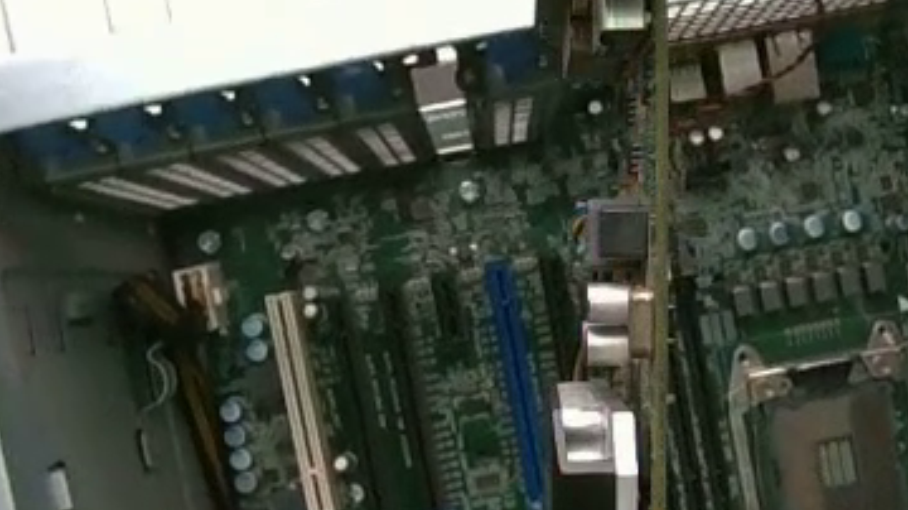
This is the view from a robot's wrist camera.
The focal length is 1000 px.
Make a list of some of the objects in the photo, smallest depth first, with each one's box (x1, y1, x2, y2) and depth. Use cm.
- blue plastic latch: [333, 63, 393, 116]; 26.6 cm
- blue plastic latch: [484, 33, 547, 88]; 26.7 cm

